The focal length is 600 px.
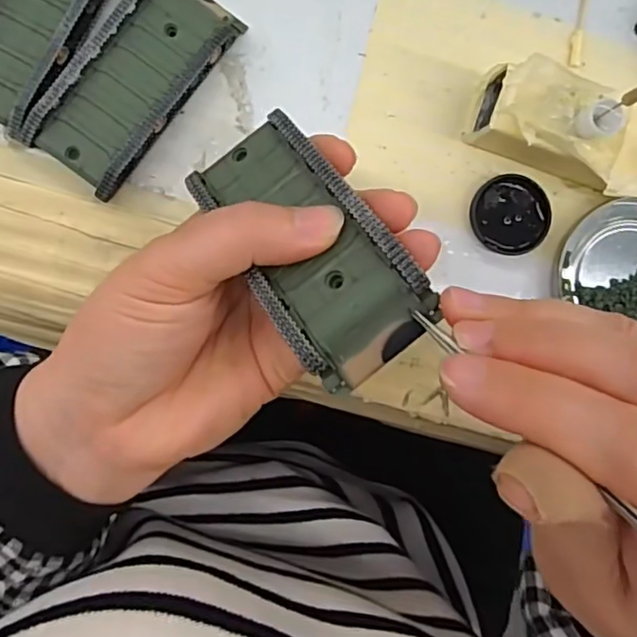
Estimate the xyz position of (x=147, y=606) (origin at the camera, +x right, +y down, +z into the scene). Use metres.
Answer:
(-0.053, 0.086, 0.205)

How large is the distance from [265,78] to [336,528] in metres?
0.228

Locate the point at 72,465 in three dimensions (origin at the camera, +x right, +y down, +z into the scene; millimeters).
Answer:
(-81, 46, 210)

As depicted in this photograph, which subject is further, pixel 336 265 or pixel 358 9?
pixel 358 9

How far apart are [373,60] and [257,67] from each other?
0.175ft

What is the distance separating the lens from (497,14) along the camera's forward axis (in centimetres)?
26.4

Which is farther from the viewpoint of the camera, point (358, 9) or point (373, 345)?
point (358, 9)

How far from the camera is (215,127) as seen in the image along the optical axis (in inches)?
10.19

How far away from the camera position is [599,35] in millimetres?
268

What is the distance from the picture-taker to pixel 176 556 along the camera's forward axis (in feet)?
0.779

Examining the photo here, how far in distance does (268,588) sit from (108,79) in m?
0.207

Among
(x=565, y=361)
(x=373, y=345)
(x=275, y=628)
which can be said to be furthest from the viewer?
(x=275, y=628)

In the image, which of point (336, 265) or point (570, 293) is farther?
point (570, 293)

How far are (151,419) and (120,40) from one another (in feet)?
0.508

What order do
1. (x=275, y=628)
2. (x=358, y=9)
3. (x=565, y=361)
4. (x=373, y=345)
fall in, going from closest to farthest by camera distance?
1. (x=565, y=361)
2. (x=373, y=345)
3. (x=275, y=628)
4. (x=358, y=9)

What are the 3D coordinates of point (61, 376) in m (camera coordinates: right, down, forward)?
(-0.083, 0.017, 0.201)

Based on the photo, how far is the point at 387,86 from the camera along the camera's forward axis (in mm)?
263

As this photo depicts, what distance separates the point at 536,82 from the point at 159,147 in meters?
0.162

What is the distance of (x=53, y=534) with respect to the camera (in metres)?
0.232

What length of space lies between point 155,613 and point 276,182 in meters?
0.140

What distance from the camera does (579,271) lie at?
0.279 m

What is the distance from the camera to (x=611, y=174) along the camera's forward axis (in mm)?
241

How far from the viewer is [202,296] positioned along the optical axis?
18.5cm
